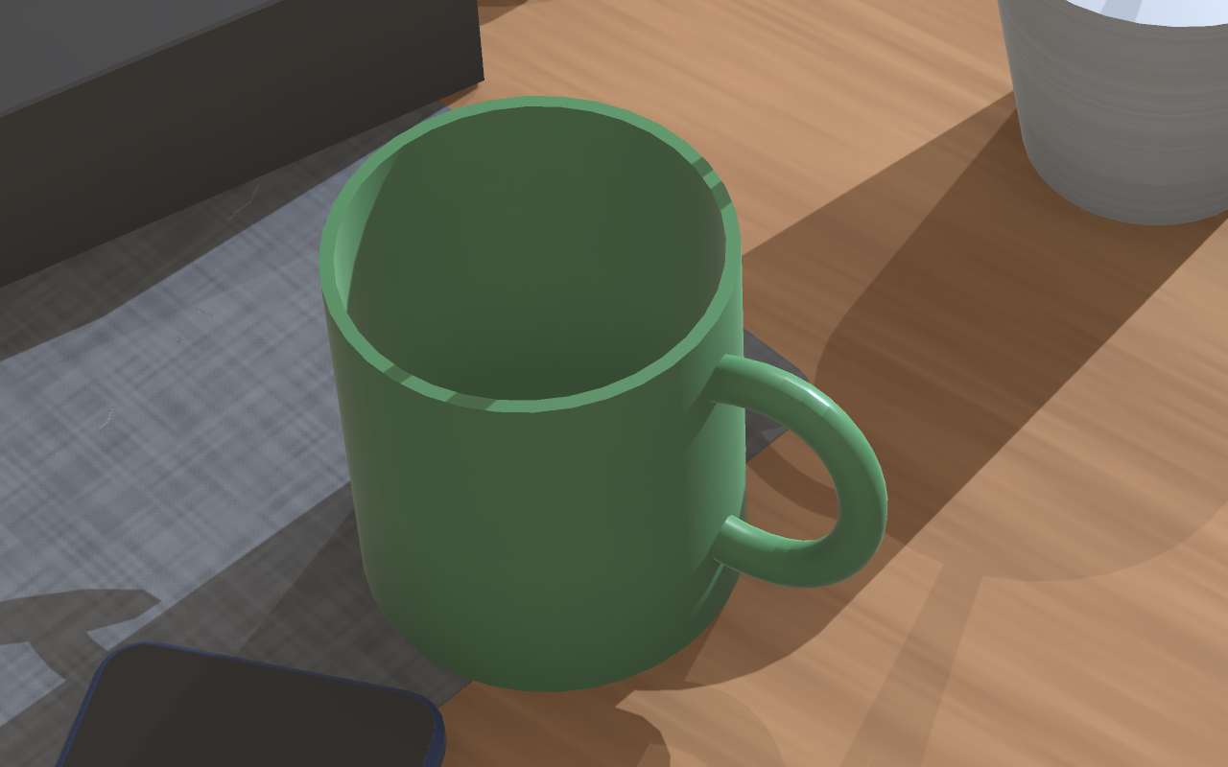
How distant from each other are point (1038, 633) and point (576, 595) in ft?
0.34

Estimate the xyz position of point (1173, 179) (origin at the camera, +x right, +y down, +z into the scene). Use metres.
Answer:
(0.126, -0.046, 0.864)

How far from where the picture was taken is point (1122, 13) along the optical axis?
2.677 ft

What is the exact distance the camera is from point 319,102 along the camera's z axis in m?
0.89

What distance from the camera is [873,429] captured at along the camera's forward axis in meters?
0.85

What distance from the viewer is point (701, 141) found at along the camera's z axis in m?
0.90

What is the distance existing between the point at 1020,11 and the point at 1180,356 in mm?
86

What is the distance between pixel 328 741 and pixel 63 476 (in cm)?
10.1

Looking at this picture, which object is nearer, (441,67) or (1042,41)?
(1042,41)

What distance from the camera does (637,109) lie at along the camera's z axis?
2.988 ft

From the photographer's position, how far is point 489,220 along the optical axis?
0.81 meters

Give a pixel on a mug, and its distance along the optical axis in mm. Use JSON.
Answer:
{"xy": [549, 307], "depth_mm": 832}

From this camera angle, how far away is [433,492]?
76.0cm

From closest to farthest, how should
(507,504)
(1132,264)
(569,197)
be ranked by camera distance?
(507,504) < (569,197) < (1132,264)

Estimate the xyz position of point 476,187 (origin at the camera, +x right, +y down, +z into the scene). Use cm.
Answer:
(-2.9, -4.1, 79.9)

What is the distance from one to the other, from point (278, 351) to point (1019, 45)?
0.591 ft

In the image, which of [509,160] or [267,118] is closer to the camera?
[509,160]

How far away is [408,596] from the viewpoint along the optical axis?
798 mm
